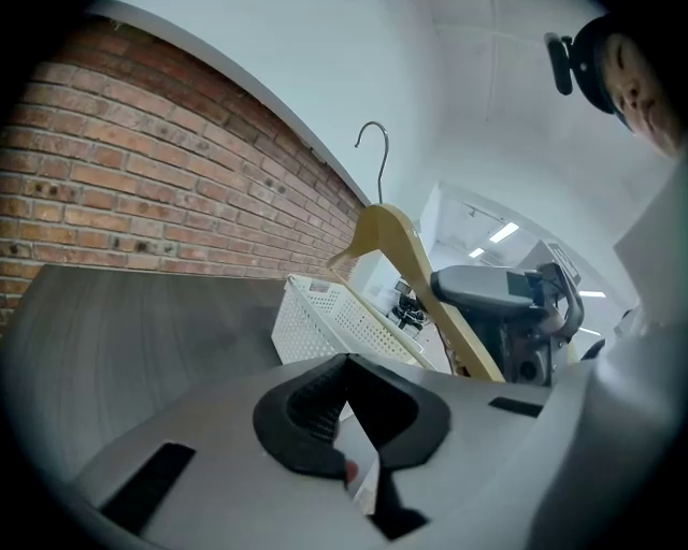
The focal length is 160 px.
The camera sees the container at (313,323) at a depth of 32 centimeters.
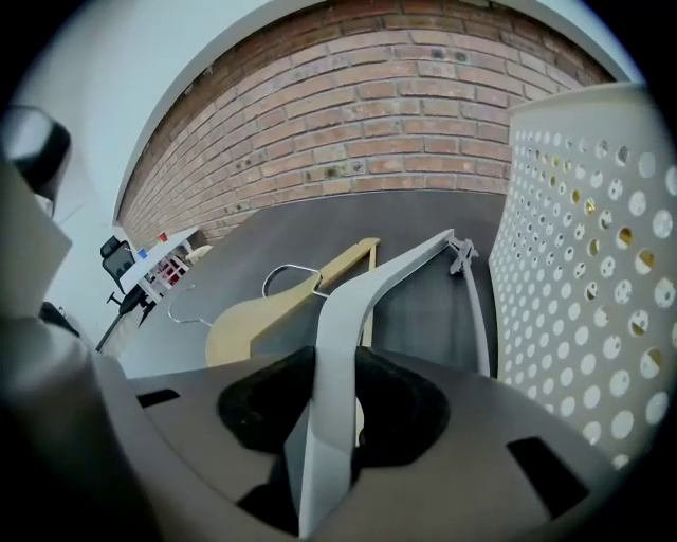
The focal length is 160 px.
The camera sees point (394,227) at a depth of 32 centimeters.
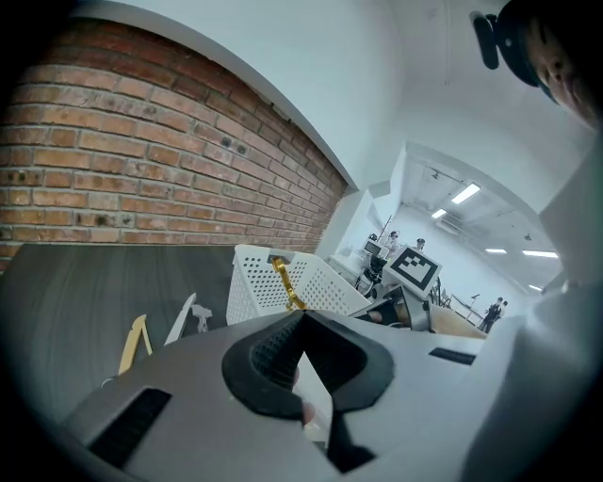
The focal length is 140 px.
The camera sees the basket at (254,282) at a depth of 34 centimeters.
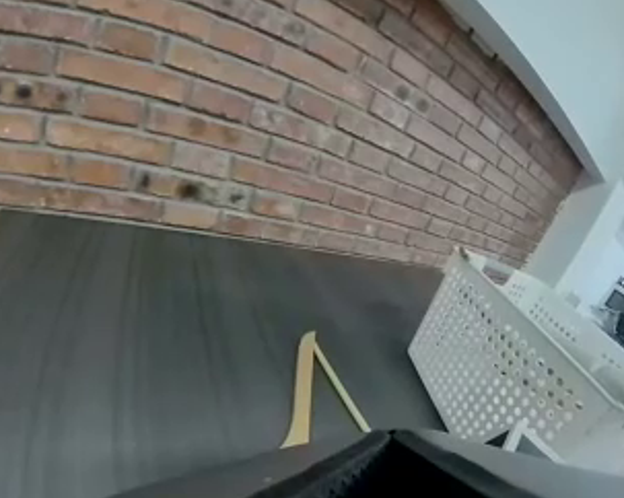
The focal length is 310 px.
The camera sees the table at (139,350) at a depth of 36 centimeters.
